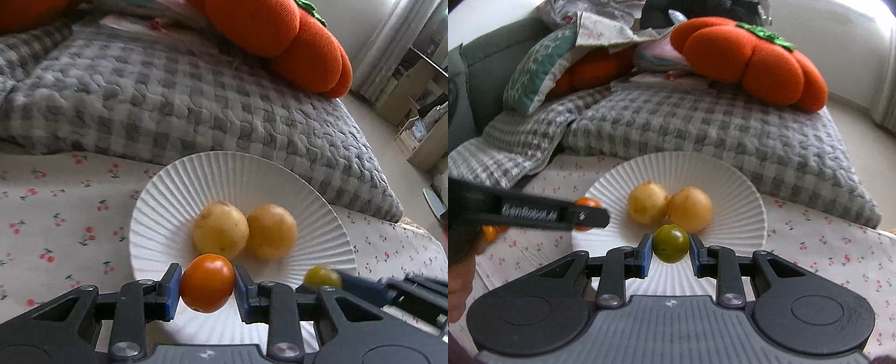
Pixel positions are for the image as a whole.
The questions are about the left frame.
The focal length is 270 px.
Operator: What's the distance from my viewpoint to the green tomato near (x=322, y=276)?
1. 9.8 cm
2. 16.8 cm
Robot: 2. 16.8 cm
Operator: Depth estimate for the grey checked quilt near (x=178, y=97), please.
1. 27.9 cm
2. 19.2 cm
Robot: 1. 27.9 cm
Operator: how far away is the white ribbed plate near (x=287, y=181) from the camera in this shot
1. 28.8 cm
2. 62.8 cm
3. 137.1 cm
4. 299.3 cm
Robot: 1. 28.8 cm
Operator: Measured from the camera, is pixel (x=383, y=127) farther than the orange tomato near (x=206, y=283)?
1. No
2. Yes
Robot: 2. Yes
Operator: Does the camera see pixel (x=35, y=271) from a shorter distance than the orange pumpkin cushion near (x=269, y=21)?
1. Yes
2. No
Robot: 1. Yes
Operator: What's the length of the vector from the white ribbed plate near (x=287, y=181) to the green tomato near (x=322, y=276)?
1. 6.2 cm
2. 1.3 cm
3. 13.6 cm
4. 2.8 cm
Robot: 3. 13.6 cm
